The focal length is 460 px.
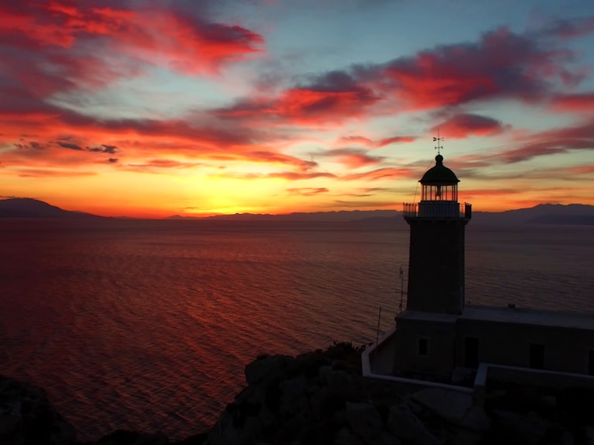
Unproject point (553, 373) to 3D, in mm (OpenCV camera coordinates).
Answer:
(10814, 6380, 19523)

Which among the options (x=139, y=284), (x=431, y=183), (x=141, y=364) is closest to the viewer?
(x=431, y=183)

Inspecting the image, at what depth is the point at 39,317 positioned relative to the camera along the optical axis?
4862 cm

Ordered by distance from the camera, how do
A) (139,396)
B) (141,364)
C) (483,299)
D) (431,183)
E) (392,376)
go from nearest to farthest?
(392,376) → (431,183) → (139,396) → (141,364) → (483,299)

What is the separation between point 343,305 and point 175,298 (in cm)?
2198

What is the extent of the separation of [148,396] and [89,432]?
4.65 metres

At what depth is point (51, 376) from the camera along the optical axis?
32.7 m

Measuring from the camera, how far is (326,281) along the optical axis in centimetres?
7378

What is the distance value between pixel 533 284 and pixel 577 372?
54.5 m

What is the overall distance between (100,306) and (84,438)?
3180 centimetres

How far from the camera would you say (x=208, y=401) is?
29.4m

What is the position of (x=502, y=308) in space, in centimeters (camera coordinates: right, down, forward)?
(1111, 469, 2509)

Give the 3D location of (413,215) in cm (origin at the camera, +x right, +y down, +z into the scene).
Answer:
(619, -38, 2451)

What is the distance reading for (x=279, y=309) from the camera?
53.2 meters

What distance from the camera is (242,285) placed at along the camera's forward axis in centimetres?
7106

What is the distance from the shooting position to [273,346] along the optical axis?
129 ft

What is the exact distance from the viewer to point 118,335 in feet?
140

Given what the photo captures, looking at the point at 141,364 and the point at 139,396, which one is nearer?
the point at 139,396

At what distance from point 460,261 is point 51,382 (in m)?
27.8

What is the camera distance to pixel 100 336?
1658 inches

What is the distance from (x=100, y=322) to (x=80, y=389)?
17670 millimetres

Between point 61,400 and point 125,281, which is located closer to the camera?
point 61,400

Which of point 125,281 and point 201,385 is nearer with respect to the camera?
point 201,385
